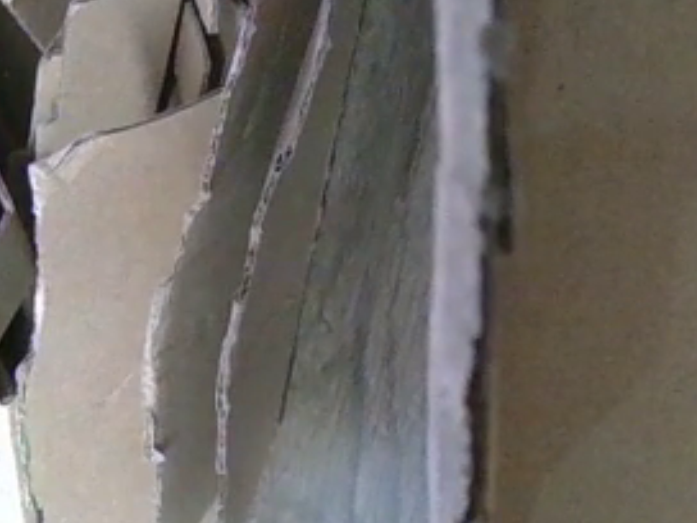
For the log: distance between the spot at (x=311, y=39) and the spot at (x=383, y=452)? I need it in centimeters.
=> That's roughly 13.8 cm.
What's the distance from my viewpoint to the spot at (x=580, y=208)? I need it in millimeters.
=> 134 mm, roughly.
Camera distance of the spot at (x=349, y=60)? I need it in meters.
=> About 0.228 m.
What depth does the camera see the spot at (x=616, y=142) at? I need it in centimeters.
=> It's about 13.3 cm away.
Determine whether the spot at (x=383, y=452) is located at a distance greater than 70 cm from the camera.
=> No
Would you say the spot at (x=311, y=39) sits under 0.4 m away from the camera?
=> Yes
